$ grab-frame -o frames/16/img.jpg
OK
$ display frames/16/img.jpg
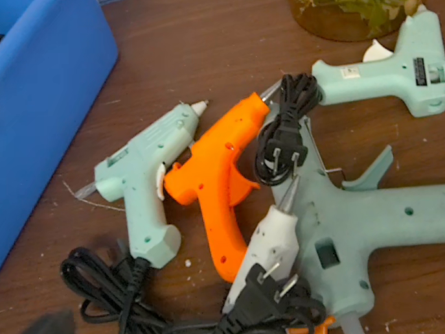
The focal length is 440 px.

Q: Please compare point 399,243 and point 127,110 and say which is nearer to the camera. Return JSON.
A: {"answer": "point 399,243"}
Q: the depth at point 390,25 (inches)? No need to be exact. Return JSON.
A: {"answer_in": 16}
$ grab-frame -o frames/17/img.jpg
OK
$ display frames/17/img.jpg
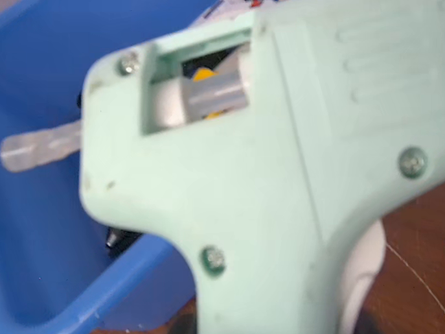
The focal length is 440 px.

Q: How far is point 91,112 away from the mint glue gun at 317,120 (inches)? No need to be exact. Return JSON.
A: {"answer_in": 2}
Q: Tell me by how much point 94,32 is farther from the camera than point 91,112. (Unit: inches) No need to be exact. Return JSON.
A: {"answer_in": 14}
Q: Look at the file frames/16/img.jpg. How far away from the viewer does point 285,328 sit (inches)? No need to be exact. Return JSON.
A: {"answer_in": 10}
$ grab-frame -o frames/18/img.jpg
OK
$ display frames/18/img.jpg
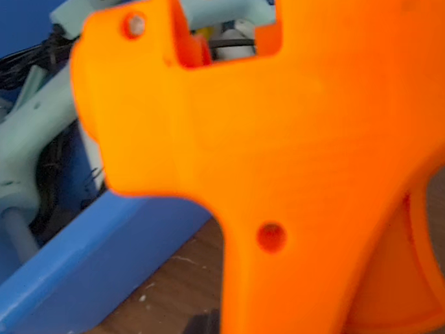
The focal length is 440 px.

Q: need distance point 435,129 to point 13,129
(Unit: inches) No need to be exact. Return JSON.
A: {"answer_in": 13}
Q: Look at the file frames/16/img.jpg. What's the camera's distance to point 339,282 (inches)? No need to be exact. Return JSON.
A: {"answer_in": 11}
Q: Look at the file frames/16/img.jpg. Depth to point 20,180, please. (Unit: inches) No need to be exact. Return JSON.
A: {"answer_in": 15}
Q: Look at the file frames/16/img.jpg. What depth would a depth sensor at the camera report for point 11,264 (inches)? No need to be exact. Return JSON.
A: {"answer_in": 16}
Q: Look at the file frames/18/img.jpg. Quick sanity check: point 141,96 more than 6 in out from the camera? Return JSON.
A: {"answer": false}
